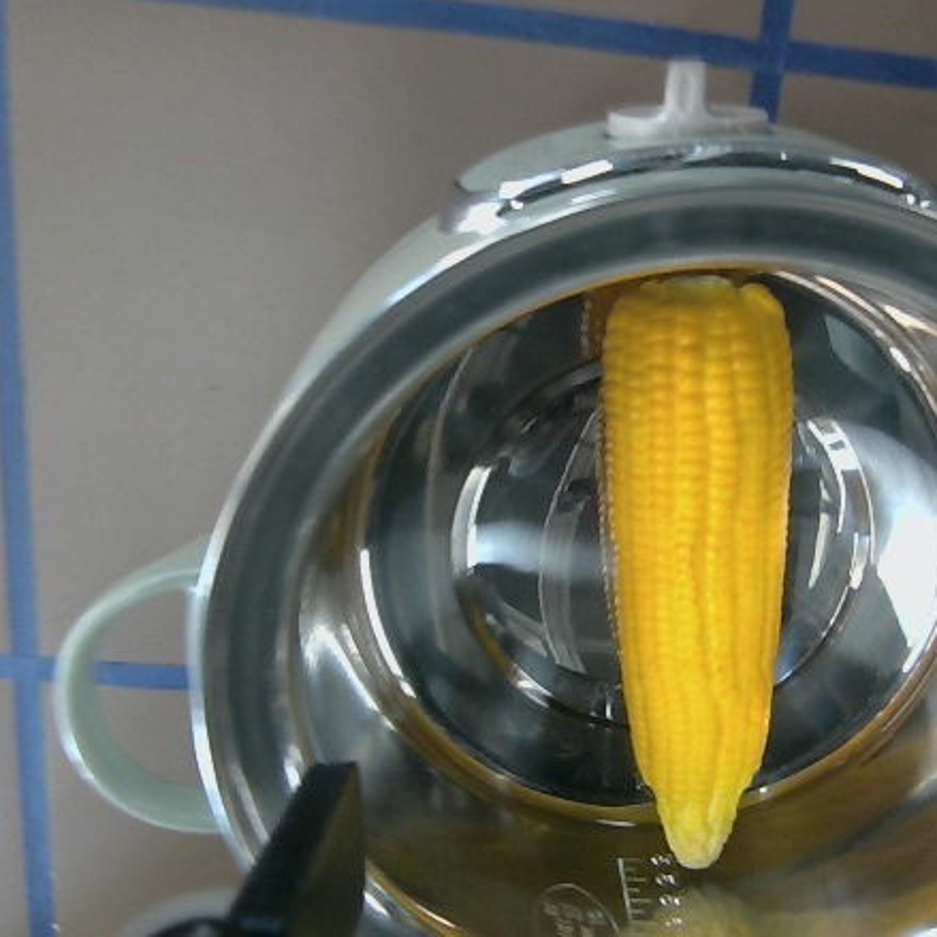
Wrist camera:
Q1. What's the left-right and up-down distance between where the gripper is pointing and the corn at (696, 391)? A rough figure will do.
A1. Right 2 cm; up 6 cm.

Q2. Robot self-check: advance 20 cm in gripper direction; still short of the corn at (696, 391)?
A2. No.

